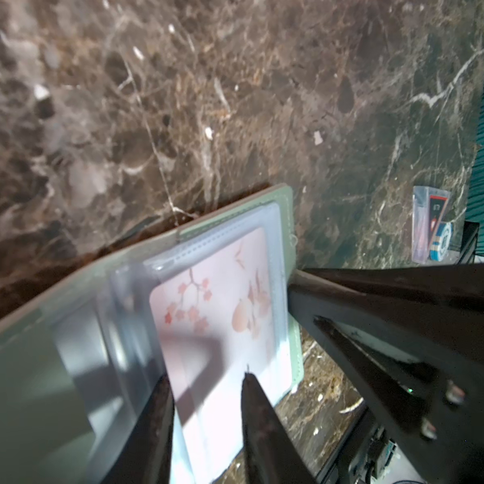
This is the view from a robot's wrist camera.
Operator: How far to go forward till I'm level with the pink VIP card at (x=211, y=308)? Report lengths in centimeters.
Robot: About 1.4 cm.
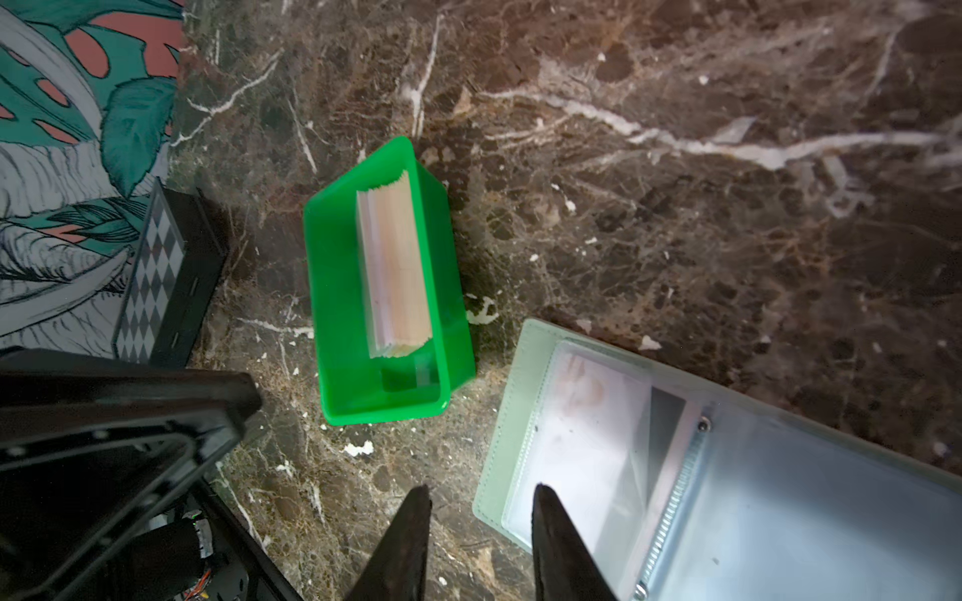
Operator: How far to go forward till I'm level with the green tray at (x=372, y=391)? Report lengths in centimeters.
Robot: About 11.8 cm.
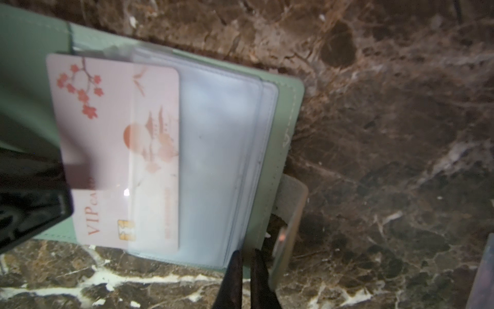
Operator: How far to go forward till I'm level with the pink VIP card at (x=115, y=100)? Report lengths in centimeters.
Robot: About 1.6 cm.
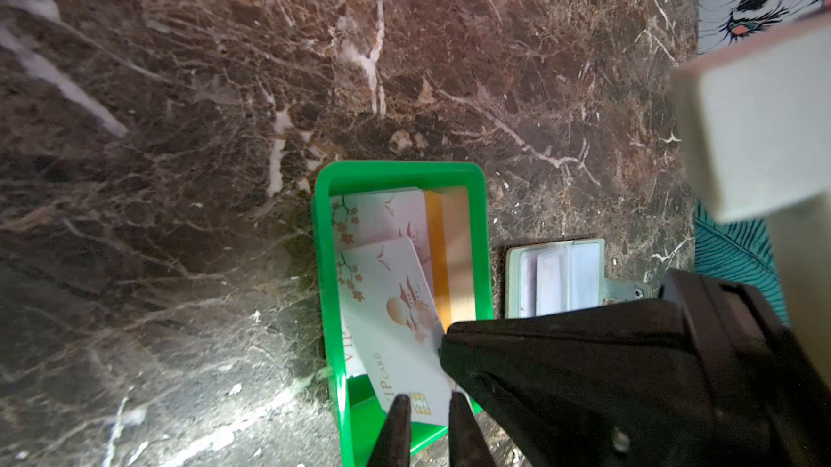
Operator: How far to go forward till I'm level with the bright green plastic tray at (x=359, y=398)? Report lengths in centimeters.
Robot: About 5.7 cm.
